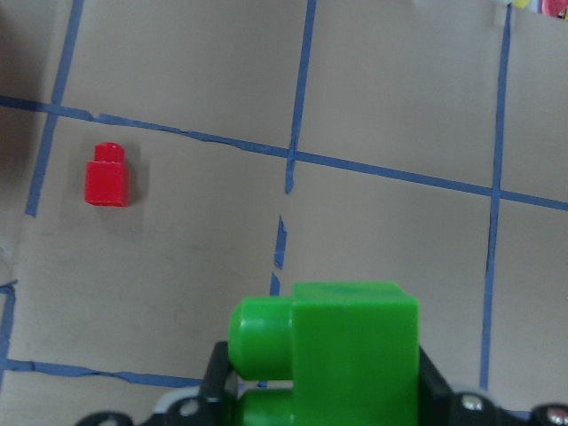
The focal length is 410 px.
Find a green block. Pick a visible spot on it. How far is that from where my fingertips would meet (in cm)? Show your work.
Where the fingertips would meet: pixel (316, 361), depth: about 16.0 cm
Green block: pixel (342, 339), depth: about 12.6 cm
Ahead = object depth - fingertip depth = 12.6 - 16.0 = -3.4 cm
Right of the fingertips: about 0.5 cm
Down from the fingertips: about -1.9 cm
Distance = sqrt(ahead^2 + right^2 + down^2) = sqrt((-3.4)^2 + 0.5^2 + (-1.9)^2) = 3.9 cm
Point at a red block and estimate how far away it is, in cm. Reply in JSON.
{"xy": [107, 172], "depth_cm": 37.0}
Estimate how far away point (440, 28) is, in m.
0.479
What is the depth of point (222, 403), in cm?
11.6
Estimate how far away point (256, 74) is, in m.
0.435
